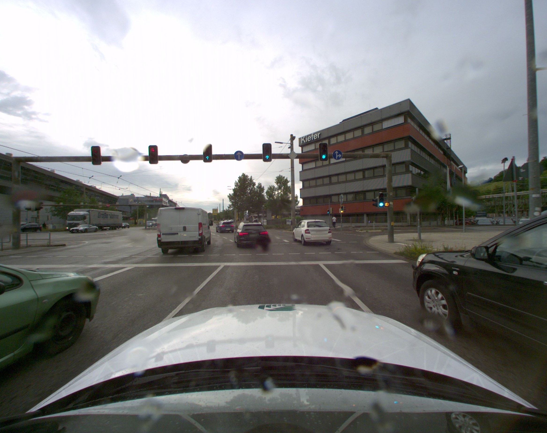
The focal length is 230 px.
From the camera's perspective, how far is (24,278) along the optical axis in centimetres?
235

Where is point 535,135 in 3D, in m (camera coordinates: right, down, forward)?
(6.47, -1.98, 5.60)

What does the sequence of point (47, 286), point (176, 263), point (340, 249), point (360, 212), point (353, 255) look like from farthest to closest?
point (360, 212) > point (340, 249) > point (353, 255) > point (176, 263) > point (47, 286)

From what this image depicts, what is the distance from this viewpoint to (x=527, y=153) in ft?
18.3

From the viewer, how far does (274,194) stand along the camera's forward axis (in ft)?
119

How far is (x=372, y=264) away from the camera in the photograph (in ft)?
23.9

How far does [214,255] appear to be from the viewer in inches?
391

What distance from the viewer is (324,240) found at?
1240cm

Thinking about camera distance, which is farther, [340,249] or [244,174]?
[244,174]

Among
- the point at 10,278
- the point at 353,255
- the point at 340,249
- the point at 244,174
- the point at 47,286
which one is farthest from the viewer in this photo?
the point at 244,174

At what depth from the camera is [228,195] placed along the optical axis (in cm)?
4578

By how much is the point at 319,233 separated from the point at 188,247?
22.0ft

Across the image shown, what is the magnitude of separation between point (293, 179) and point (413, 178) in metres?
21.8

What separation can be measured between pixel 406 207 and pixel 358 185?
359 inches

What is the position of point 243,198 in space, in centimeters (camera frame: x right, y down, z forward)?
(-561, -329, 4242)

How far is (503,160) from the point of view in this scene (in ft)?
107

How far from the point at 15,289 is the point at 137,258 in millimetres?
8250

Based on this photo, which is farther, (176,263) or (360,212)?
(360,212)

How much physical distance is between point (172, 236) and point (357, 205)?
1502 inches

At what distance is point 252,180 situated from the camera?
151 feet

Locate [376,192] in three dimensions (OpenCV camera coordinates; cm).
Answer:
(2083, -473, 4597)

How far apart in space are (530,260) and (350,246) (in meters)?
9.76

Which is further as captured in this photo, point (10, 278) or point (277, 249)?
point (277, 249)
